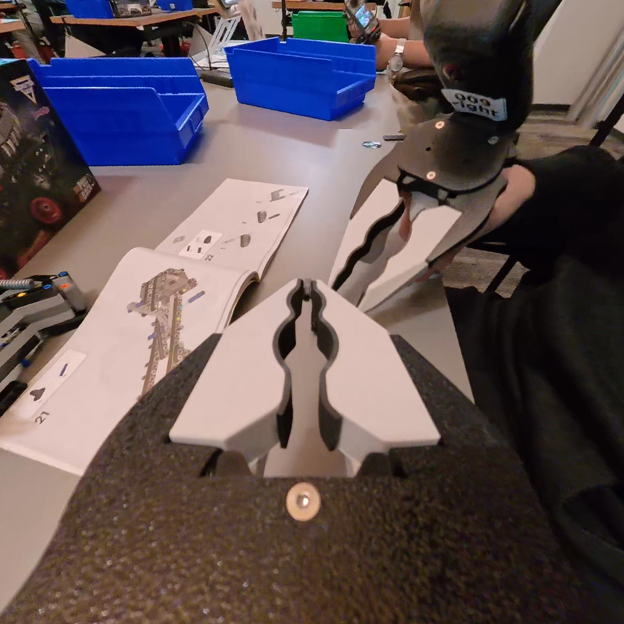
Checking: how far is pixel (368, 203) from pixel (356, 412) in inches? Just the number.
Answer:
7.6
What's the z-distance of pixel (11, 166) from the camera in inches? Just the number.
Answer:
10.5
Guess how far pixel (356, 412) is from the lens. [inches] Just the number.
Answer:
2.8
Along the viewing direction, how far away is pixel (445, 72) in inches? Just the number.
Answer:
6.3
Pixel (497, 412) is how far from pixel (11, 166) in inches? Just the number.
Answer:
20.4
Estimate how far from the lens pixel (4, 379) is. [inches] Just the number.
Answer:
8.0
